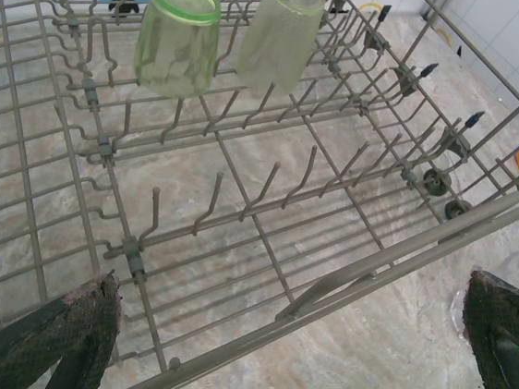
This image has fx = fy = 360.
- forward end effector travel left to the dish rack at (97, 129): 0.279 m
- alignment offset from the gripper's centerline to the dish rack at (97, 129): Left by 0.200 m and down by 0.063 m
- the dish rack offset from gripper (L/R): Left by 0.200 m
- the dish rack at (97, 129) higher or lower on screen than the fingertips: Higher
